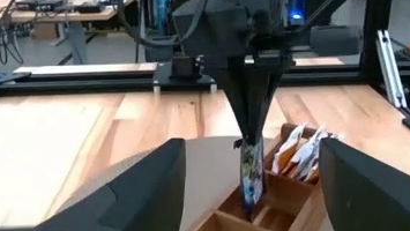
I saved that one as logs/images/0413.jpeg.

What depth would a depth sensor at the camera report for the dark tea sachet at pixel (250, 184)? About 13.0 inches
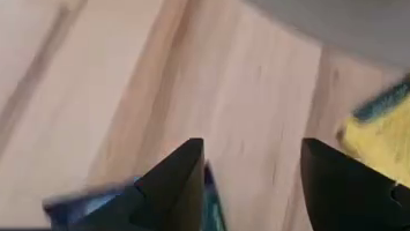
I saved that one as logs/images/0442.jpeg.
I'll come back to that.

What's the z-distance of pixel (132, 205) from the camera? About 2.7 inches
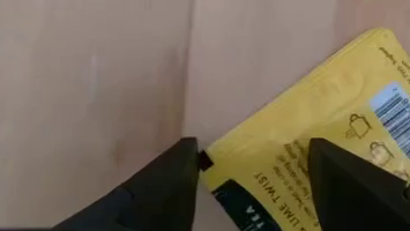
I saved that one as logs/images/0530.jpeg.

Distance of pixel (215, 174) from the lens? About 4.1 inches
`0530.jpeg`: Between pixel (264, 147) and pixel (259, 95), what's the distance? About 0.6 inches
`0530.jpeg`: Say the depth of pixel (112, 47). About 4.1 inches
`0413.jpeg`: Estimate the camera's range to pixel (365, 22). About 27.1 inches
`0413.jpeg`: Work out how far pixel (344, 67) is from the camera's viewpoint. About 30.0 inches
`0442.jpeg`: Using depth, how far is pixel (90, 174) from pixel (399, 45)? About 6.8 inches
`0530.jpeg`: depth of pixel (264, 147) About 4.2 inches
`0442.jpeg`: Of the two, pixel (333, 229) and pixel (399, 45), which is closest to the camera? Pixel (333, 229)
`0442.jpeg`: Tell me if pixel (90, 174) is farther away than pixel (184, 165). Yes
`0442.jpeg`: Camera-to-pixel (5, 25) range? About 8.2 inches
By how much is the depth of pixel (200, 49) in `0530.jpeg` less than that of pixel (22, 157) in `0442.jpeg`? 2.9 inches
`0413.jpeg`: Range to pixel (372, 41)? About 27.1 inches
